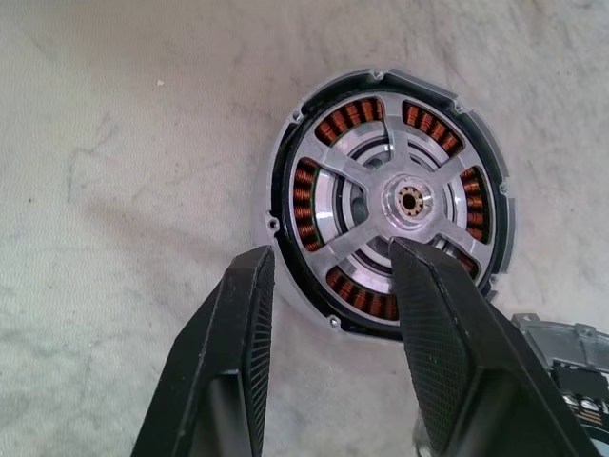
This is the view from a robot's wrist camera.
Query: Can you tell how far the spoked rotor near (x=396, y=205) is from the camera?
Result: Estimated at 12.0 cm.
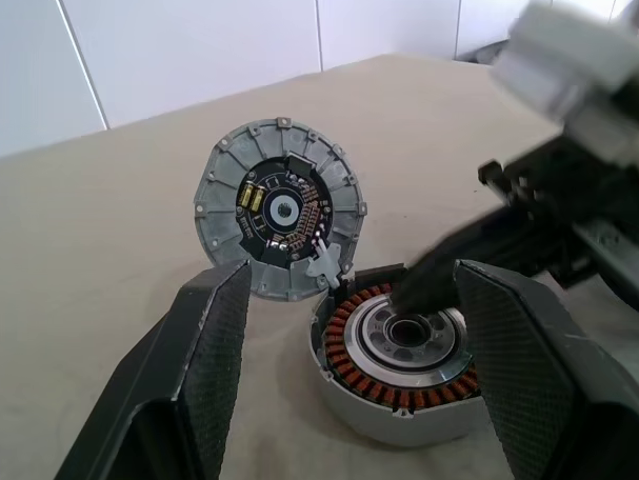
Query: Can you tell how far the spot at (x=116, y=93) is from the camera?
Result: Estimated at 54.1 cm.
